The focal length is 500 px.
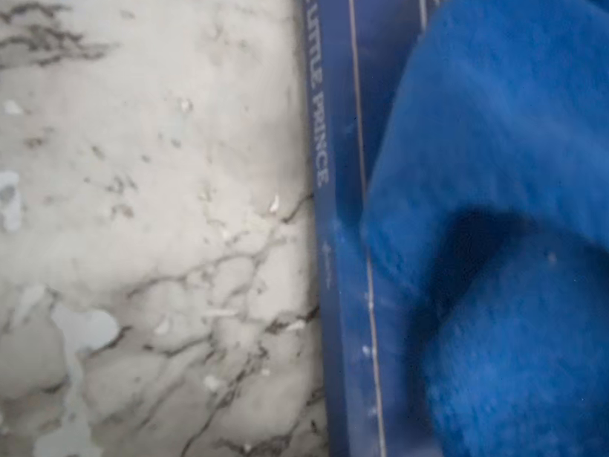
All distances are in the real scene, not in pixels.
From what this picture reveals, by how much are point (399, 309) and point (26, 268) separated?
7.0 centimetres

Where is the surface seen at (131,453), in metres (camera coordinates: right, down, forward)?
(-0.030, 0.037, 0.088)

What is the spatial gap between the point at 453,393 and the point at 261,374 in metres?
0.037

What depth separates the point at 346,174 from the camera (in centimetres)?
10.4

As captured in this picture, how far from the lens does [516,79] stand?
8.3cm

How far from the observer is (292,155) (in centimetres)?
11.0

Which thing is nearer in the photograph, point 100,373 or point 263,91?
point 100,373

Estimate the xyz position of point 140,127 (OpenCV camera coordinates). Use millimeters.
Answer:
(-31, -18, 98)

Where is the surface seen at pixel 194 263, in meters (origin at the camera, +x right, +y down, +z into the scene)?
(-0.021, 0.007, 0.098)

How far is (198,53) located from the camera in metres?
0.104

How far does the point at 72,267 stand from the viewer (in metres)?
0.090

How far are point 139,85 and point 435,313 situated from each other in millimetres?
73

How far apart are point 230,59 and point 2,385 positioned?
7.1 cm

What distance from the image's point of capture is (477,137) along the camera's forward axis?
0.075 meters

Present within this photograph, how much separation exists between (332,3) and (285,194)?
3.9 centimetres

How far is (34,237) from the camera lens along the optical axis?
0.088m

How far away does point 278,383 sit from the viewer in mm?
101

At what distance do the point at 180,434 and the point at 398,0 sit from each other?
97 mm

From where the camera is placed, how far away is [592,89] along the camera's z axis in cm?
8.4

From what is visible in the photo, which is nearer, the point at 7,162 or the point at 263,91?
the point at 7,162
